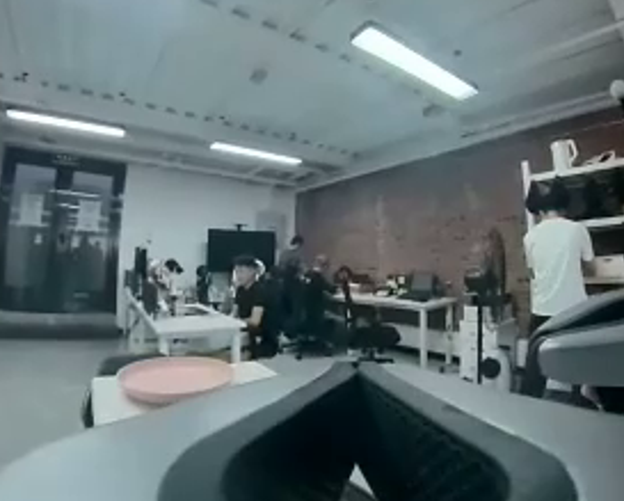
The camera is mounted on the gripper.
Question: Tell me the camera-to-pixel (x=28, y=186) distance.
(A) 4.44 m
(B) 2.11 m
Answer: A

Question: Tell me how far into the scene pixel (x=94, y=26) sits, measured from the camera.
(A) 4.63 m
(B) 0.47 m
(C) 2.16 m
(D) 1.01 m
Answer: C

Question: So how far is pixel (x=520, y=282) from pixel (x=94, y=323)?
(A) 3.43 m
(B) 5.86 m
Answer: B

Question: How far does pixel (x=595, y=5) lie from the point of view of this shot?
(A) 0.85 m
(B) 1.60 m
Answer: B

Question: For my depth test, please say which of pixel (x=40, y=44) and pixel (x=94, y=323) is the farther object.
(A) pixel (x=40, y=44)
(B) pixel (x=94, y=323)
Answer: B

